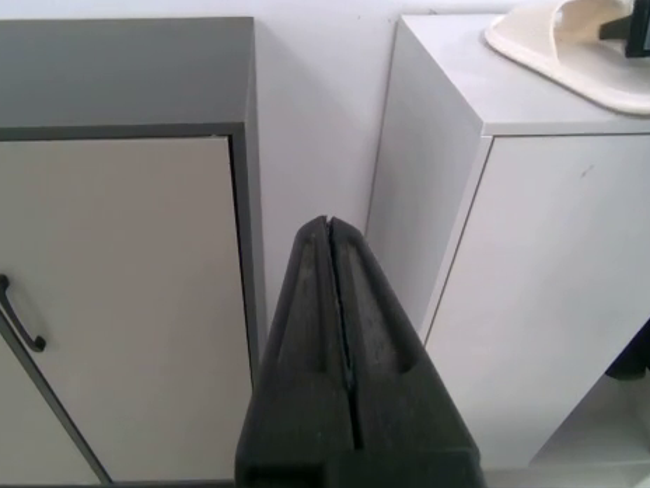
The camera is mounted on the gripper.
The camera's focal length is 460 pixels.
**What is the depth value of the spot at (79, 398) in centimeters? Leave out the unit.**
62.0

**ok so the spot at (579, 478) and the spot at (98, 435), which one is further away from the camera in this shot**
spot at (579, 478)

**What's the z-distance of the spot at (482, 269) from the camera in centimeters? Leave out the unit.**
53.5

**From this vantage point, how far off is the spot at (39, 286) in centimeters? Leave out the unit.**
48.4

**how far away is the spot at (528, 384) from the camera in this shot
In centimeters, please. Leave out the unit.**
71.0

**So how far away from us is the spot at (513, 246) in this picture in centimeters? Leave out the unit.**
51.6

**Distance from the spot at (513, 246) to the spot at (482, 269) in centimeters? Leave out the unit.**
4.3

